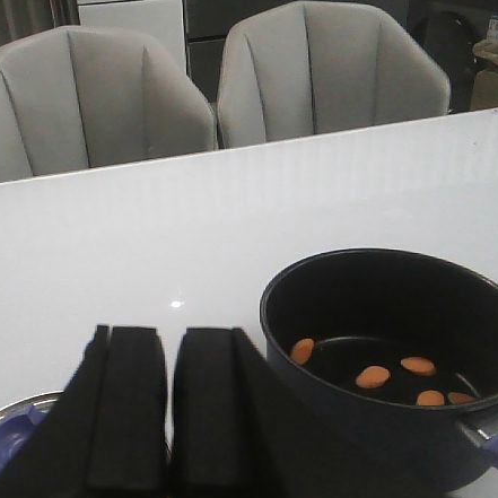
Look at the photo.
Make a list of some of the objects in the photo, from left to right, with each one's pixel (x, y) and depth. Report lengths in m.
light grey chair: [297, 68], 1.196 m
small orange object: [302, 351], 0.449 m
small orange object: [372, 376], 0.431 m
small orange object: [416, 365], 0.435 m
small orange object: [429, 396], 0.403 m
small orange object: [455, 398], 0.398 m

